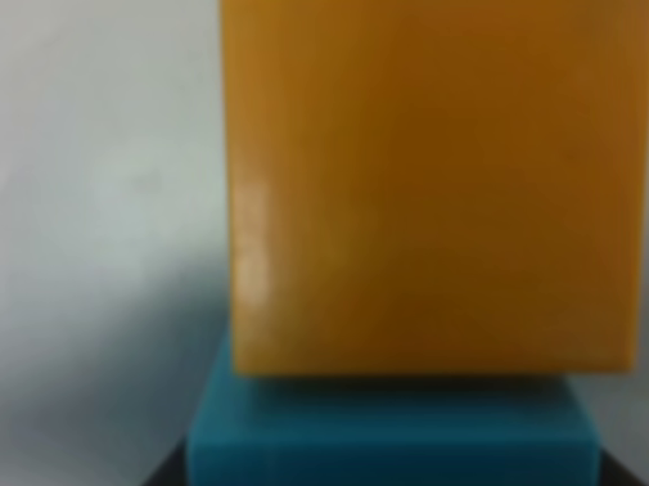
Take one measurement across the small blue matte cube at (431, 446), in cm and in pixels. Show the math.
Actual size ≈ 4.1 cm
Endpoints: (188, 446), (598, 446)
Apparent size = 598 − 188 = 410 px
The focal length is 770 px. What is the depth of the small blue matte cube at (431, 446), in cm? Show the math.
Distance = focal length × actual size ÷ apparent size = 770 × 4.1 ÷ 410 = 7.7 cm
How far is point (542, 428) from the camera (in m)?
0.078
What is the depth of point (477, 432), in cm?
7.7
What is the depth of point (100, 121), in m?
0.113
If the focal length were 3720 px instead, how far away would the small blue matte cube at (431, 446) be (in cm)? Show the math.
Distance = focal length × actual size ÷ apparent size = 3720 × 4.1 ÷ 410 = 37.2 cm
